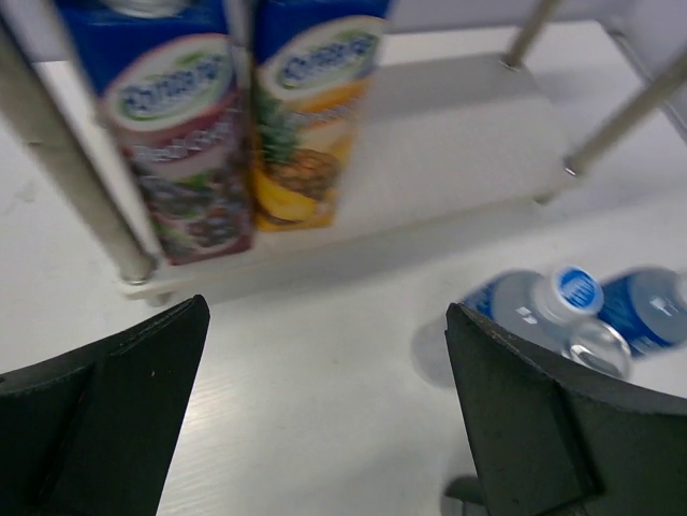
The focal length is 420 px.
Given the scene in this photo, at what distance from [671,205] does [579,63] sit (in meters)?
0.258

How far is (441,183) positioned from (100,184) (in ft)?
1.014

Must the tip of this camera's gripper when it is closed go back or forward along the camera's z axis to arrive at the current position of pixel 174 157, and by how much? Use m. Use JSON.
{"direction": "forward", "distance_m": 0.070}

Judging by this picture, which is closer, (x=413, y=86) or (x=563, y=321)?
(x=563, y=321)

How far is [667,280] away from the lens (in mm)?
289

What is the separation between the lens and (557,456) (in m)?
0.073

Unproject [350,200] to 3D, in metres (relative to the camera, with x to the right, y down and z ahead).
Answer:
(0.008, -0.057, 0.400)

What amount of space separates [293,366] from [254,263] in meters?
0.106

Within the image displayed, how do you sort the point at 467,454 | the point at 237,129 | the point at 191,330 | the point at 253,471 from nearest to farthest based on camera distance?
1. the point at 191,330
2. the point at 237,129
3. the point at 253,471
4. the point at 467,454

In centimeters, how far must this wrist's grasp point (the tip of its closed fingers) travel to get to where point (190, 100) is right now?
11.9

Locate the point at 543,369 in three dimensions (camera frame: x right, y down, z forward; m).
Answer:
(0.042, 0.023, 0.087)

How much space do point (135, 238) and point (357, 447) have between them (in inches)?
10.12

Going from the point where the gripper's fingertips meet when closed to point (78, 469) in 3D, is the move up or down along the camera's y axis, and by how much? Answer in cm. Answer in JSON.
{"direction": "down", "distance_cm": 2.1}

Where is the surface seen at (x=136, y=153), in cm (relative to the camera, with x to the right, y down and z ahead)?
(-10.5, -5.5, 21.4)

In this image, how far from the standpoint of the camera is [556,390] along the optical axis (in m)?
0.075

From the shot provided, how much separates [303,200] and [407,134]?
7.12 inches

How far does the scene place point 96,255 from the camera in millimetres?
403

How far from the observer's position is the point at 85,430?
80 mm

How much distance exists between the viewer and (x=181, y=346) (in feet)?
0.418

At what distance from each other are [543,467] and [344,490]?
0.327m

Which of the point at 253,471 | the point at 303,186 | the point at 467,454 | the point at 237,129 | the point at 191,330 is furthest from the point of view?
the point at 467,454

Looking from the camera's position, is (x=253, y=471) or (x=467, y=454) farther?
(x=467, y=454)

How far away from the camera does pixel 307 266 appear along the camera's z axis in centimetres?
43.6

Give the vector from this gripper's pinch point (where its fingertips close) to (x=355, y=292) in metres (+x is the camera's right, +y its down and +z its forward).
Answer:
(0.020, 0.015, 0.285)

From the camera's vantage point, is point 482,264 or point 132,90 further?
point 482,264

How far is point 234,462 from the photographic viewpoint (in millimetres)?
355

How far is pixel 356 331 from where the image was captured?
1.373 ft
